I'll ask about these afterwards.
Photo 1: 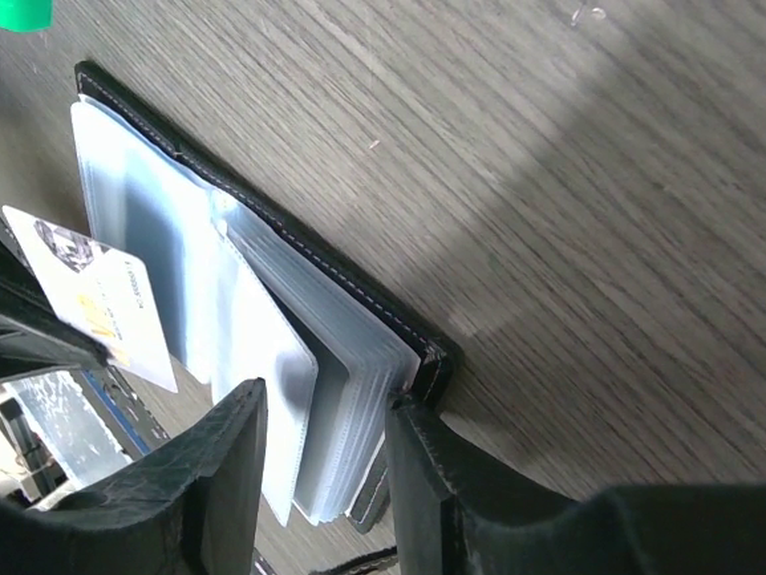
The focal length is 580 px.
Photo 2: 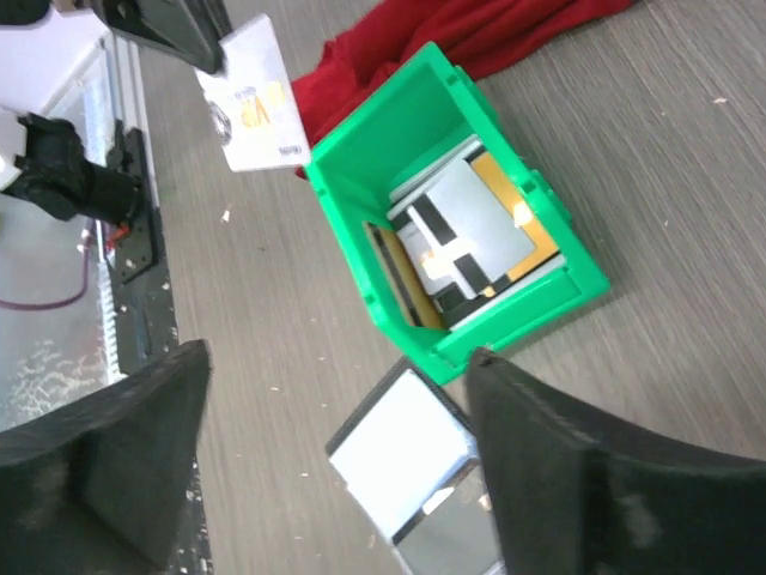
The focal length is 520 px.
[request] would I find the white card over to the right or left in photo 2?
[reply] left
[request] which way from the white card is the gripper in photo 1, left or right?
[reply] right
